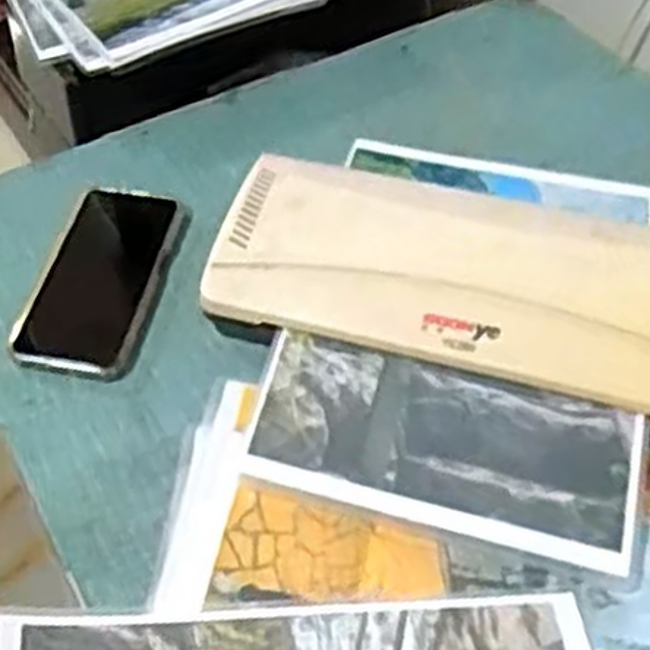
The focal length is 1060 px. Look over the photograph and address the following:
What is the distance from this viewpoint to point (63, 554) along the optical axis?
0.58 meters

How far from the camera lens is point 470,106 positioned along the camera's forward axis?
34.06 inches

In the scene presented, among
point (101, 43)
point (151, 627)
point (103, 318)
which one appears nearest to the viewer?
point (151, 627)

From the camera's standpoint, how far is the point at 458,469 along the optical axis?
61.5 centimetres

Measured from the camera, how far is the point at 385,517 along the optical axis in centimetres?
59.8

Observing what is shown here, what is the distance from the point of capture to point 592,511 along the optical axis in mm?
599

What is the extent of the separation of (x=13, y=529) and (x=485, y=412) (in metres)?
0.63

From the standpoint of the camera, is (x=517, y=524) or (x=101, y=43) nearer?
(x=517, y=524)

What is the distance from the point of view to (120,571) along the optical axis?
1.910 ft

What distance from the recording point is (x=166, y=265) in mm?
732

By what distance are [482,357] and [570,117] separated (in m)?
0.30

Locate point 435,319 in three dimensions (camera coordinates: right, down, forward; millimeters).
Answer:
(64, -4, 641)

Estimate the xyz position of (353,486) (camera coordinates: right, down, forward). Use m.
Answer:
(0.015, 0.089, 0.606)

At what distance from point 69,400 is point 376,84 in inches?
15.59

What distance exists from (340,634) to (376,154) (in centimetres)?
35.8

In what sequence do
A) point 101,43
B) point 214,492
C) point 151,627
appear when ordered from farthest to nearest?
point 101,43, point 214,492, point 151,627

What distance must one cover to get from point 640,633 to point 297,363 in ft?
0.75

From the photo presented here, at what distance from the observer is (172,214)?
0.75m

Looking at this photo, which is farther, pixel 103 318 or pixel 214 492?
pixel 103 318

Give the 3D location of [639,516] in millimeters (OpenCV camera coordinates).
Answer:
(167, 101, 605)

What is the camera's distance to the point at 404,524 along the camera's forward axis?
1.959 feet

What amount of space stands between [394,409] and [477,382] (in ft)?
0.17

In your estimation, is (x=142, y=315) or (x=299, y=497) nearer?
(x=299, y=497)
